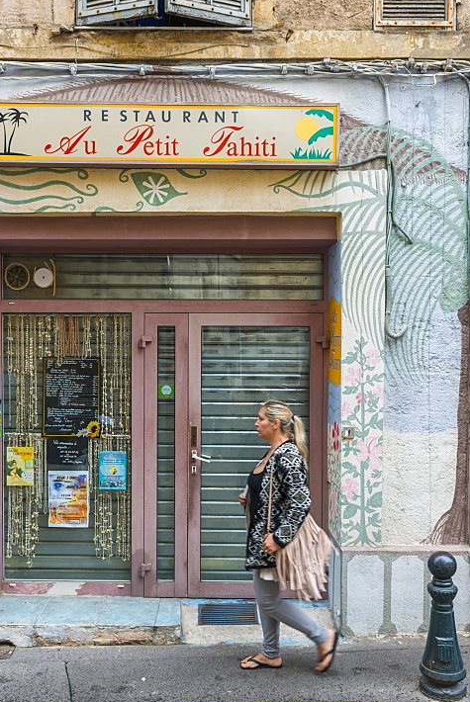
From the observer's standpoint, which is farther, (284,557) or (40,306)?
(40,306)

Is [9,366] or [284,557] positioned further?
[9,366]

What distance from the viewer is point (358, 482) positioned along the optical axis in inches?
220

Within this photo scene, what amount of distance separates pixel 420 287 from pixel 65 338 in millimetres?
2822

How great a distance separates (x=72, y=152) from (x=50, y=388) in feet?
6.35

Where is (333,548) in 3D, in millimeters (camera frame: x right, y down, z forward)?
(758, 1516, 5848)

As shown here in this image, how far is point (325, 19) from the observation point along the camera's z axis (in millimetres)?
5556

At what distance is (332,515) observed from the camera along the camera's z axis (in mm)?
5854

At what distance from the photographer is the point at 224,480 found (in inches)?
242

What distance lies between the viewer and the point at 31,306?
6014mm

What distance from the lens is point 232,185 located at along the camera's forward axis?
5482 millimetres

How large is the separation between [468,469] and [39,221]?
3.72 m

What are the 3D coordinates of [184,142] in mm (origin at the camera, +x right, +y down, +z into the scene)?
(-363, -1495, 5341)

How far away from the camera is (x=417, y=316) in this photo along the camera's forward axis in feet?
18.5

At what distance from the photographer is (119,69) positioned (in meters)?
5.45

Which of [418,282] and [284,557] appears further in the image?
[418,282]

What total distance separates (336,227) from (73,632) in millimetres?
3578

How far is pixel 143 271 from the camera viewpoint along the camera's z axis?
239 inches

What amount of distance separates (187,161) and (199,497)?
268 centimetres

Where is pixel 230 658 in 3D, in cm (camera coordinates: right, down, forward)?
(-4, 211, 521)

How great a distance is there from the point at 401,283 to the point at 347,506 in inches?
66.9
